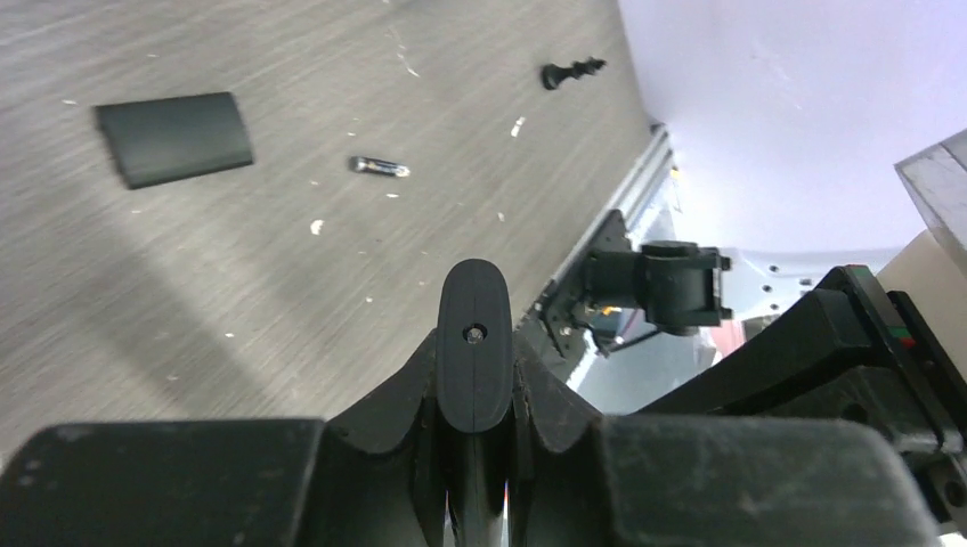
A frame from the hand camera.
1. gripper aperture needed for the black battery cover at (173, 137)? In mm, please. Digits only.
40
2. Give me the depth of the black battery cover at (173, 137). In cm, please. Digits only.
24.3
